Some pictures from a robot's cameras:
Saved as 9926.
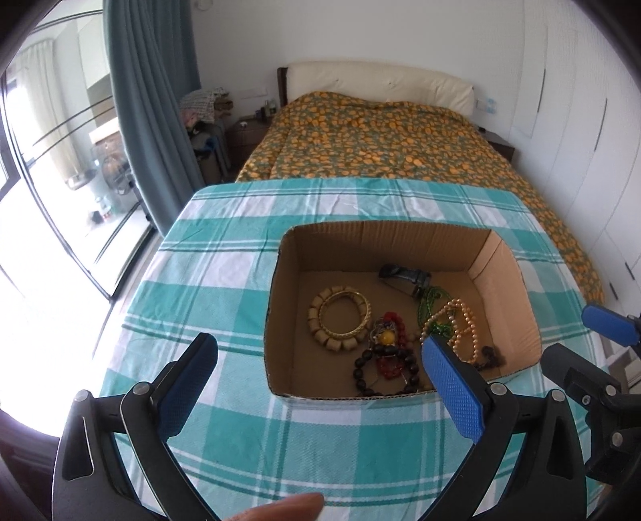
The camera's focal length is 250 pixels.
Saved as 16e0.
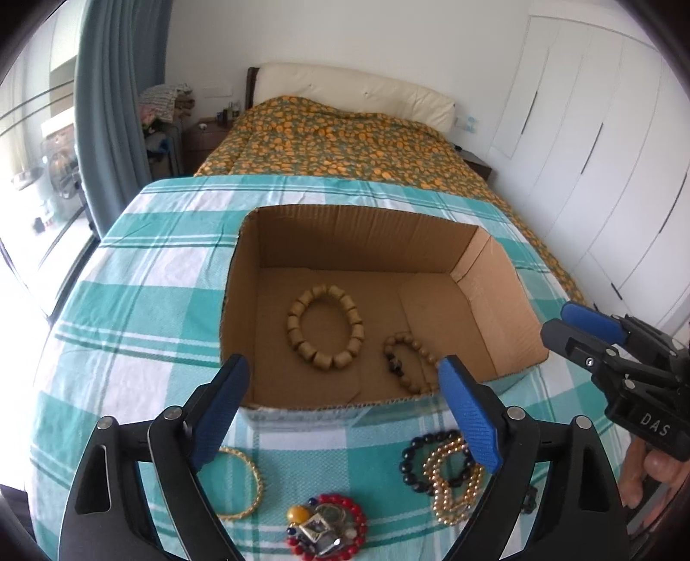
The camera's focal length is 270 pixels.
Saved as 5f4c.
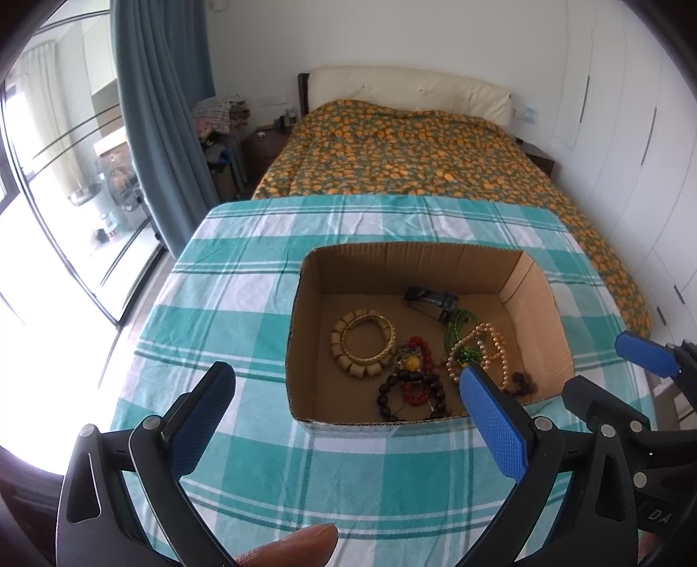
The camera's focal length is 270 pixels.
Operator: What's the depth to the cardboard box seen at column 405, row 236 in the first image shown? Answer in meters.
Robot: 0.306 m
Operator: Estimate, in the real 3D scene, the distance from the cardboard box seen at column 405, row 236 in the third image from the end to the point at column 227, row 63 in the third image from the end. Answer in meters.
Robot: 2.399 m
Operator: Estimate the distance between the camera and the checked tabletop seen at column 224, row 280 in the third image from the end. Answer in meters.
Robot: 0.367 m
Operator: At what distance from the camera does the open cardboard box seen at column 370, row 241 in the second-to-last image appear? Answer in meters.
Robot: 0.314 m
